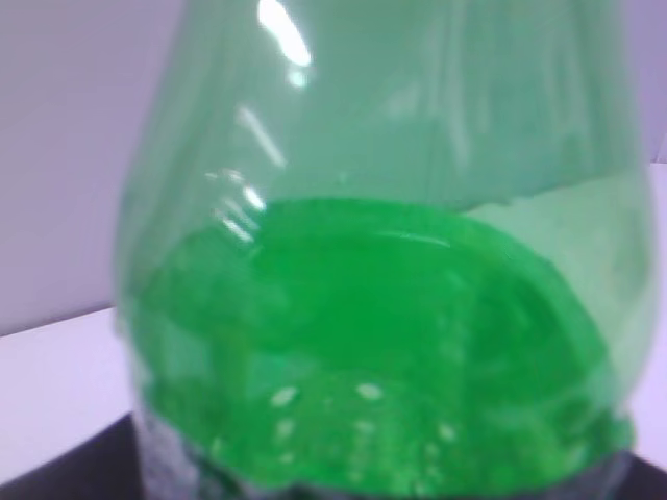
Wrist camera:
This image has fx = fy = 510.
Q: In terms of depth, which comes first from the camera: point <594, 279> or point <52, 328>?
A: point <52, 328>
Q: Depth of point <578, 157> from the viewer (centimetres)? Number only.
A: 54.6
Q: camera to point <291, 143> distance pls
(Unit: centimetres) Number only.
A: 38.7
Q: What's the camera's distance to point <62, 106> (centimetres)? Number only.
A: 28.1
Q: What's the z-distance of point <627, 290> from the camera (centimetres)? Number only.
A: 39.7
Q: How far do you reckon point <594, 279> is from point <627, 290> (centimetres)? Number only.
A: 2.4
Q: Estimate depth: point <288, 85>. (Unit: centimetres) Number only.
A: 37.6
